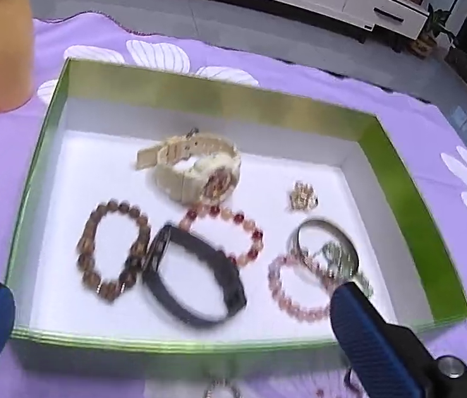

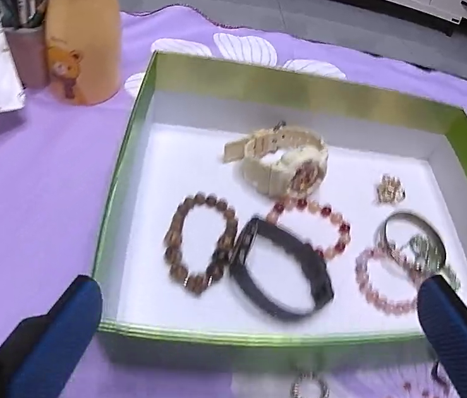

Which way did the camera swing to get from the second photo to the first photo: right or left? Right.
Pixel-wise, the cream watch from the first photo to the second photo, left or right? Right.
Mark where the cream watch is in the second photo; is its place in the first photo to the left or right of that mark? Left.
